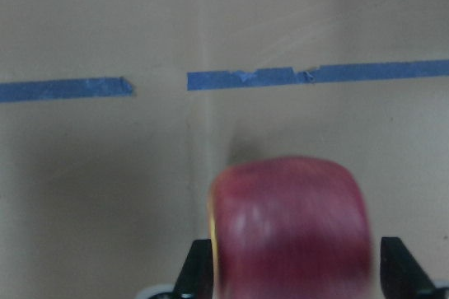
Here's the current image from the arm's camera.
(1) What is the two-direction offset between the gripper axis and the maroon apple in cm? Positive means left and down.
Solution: [0.1, -0.3]
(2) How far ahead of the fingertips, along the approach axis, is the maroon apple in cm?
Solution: 1.8
